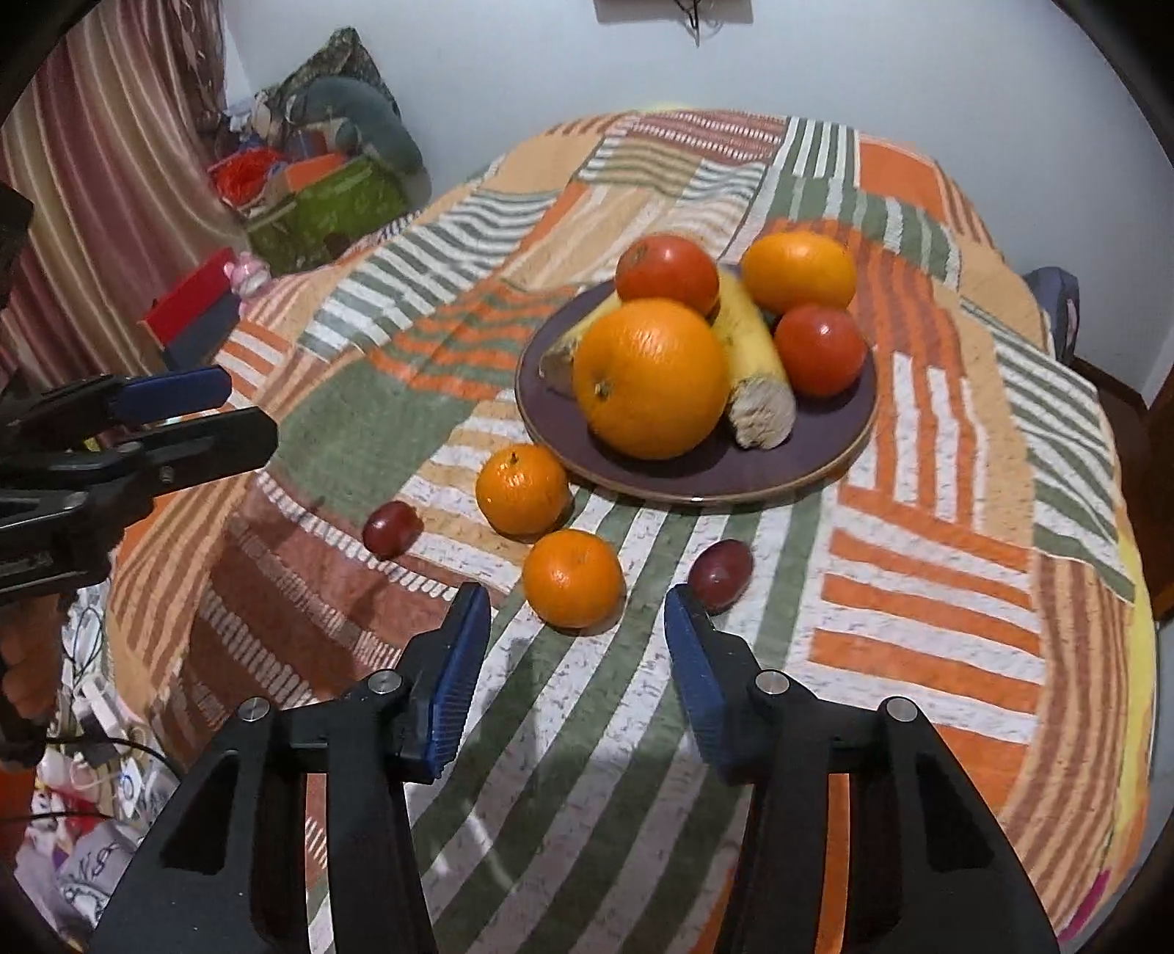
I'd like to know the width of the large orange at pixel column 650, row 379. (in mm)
62 mm
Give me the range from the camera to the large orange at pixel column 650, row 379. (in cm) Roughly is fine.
16 cm
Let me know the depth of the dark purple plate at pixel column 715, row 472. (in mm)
185 mm
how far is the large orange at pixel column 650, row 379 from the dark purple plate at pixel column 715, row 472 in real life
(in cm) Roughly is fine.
5 cm
